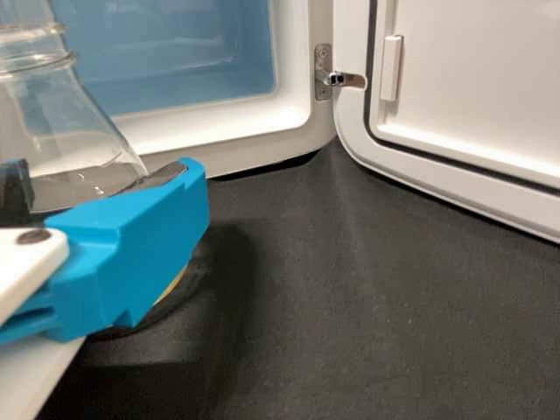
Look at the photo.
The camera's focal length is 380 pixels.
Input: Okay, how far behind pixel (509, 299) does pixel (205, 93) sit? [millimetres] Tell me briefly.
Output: Approximately 184 mm.
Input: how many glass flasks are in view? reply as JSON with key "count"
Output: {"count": 1}
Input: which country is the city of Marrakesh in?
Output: Morocco
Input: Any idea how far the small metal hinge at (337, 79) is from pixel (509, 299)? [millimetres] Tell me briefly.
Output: Looks like 164 mm.
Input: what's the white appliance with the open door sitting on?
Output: It's sitting on a black cloth-like surface.
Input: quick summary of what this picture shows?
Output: A blue and white gripper is at a clear glass flask in front of a small white fridge-like box with its door open and a blue interior.
